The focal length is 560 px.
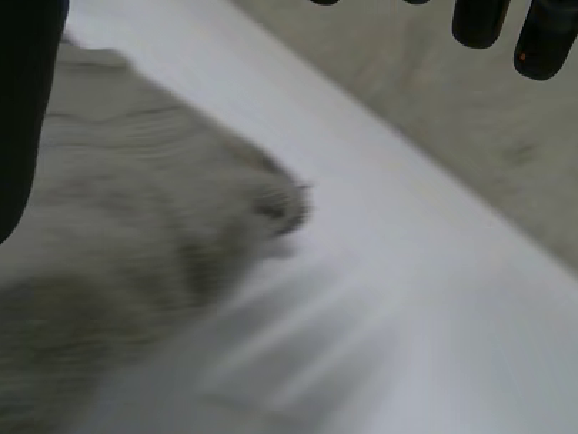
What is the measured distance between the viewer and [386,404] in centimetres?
26.8

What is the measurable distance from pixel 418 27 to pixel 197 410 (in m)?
0.577

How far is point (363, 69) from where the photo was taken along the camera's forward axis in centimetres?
71.2

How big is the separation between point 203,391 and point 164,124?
0.667ft

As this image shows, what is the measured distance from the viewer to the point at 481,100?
2.109 feet

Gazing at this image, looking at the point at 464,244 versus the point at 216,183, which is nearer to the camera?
the point at 216,183

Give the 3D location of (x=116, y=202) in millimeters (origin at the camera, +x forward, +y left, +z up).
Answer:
(283, 86, 8)

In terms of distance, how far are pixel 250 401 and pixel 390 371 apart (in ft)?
0.302

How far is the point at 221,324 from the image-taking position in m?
0.254

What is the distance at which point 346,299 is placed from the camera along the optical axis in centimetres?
32.2

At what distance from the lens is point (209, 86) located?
472 millimetres

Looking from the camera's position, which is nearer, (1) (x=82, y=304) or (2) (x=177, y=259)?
(1) (x=82, y=304)

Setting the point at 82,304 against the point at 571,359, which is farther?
the point at 571,359

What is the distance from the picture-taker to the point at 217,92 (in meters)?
0.473

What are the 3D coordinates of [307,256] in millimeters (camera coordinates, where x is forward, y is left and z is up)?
(337, -11, -23)

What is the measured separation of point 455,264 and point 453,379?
0.150 meters

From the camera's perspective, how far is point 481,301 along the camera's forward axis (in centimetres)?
41.8
